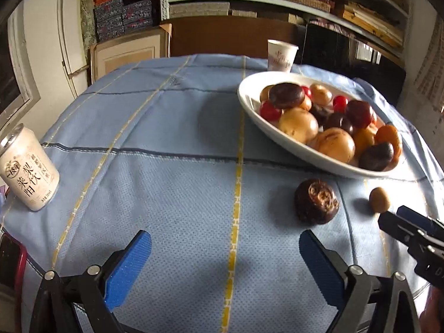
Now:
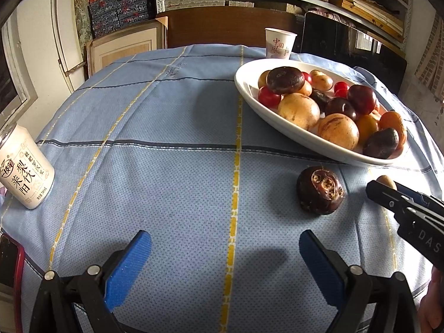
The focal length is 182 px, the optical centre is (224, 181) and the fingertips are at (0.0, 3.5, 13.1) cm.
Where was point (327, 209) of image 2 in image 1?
[322, 219]
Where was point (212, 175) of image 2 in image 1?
[215, 185]
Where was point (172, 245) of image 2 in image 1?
[176, 251]
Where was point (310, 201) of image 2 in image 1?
[307, 212]
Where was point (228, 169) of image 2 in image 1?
[230, 180]
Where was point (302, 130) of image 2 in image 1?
[301, 145]
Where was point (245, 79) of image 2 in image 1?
[247, 92]
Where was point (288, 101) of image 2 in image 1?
[288, 116]
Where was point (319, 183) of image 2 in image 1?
[316, 195]
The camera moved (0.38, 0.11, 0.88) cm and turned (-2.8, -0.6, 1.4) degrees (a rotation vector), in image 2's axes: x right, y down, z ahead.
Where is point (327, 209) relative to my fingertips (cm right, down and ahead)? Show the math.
Same point in image 1: (322, 219)
Lens distortion: too large to triangulate
Depth by eye ≈ 11.6 cm
Right of the camera ≈ 7.4 cm
Down from the camera ≈ 2.0 cm
Offset = (right, down, depth) - fingertips = (7.4, 2.0, 11.6) - (0.0, 3.5, 13.1) = (7.4, -1.5, -1.5) cm
Between the fingers? no
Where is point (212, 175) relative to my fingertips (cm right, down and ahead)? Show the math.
Same point in image 1: (215, 185)
Lens distortion: small
Without the rotation = (215, 185) rotated by (2.8, 0.6, -1.4) degrees = (217, 176)
Shift in x = 217 - 212 = 5 px, too small to triangulate
Depth by eye ≈ 15.2 cm
Right of the camera = (x - centre x) · depth / focal length = (212 - 224) · 15.2 / 182 = -1.0 cm
Down from the camera = (y - centre y) · depth / focal length = (175 - 181) · 15.2 / 182 = -0.5 cm
Offset = (right, down, depth) - fingertips = (-1.0, -0.5, 15.2) - (0.0, 3.5, 13.1) = (-1.0, -4.0, 2.1) cm
Between the fingers? no
